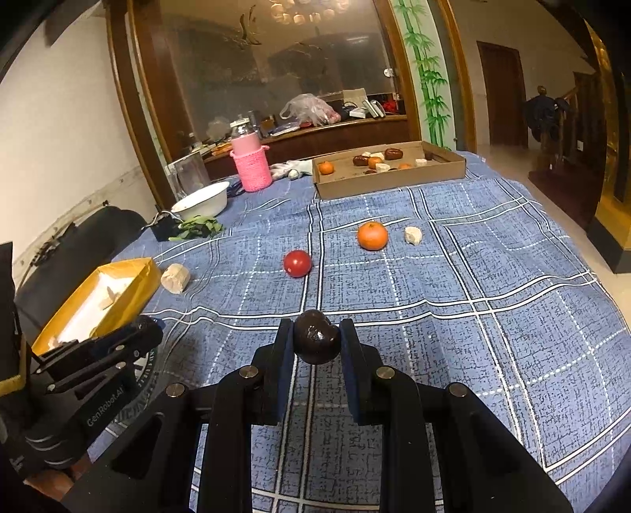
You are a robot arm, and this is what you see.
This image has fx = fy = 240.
Input: Compute the depth of the spot at (395, 401) in camera coordinates. In mm, please.
Output: Around 60 mm.
Input: Length of the straight line joining the spot at (442, 172) and the spot at (434, 190), in mm?
Output: Around 111 mm.
Input: How much further from the camera does the spot at (162, 141) appear to be than the spot at (381, 343), in mm?
Output: Around 842 mm.
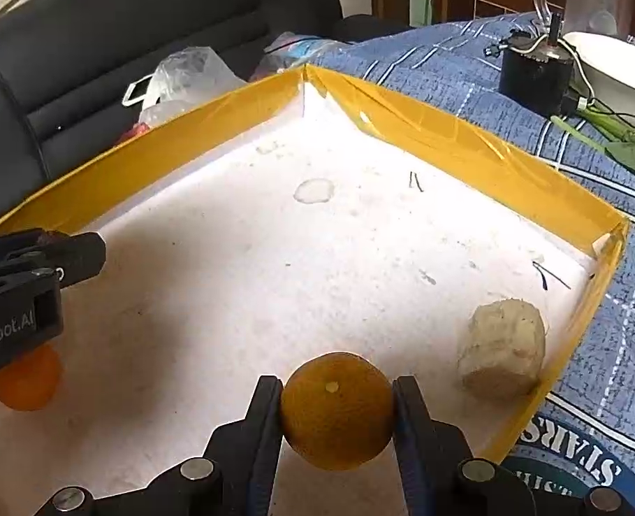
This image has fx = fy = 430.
Input: Compute the depth of the spot at (564, 51) in camera coordinates. In mm, please.
Output: Around 270 mm.
Input: Length of the straight line joining the spot at (122, 337) and the spot at (527, 229), in mm?
Output: Around 211 mm.
Input: How much further from the camera does the spot at (632, 298) appear to be than the spot at (579, 413), in mm?
Output: Around 31 mm.
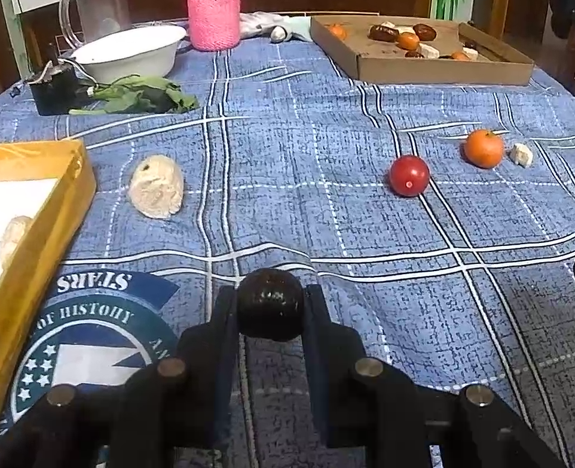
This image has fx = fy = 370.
Input: Compute the depth of the spot at (157, 5) in camera coordinates. In mm, please.
Output: Around 785 mm.
Input: Length of the straight line joining the spot at (157, 5) and the spot at (536, 258), in mm?
Output: Around 984 mm.
Input: How much further from the camera does the spot at (40, 18) appear to be than the spot at (256, 442), in mm?
Output: Around 667 mm.
